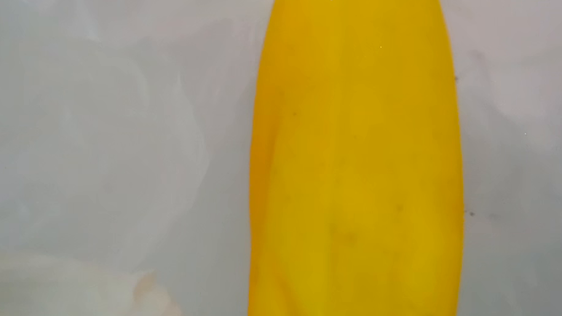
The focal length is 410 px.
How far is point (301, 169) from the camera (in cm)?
7.7
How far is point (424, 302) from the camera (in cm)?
7.3
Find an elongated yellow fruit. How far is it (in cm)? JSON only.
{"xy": [356, 206], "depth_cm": 7.3}
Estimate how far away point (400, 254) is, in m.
0.073
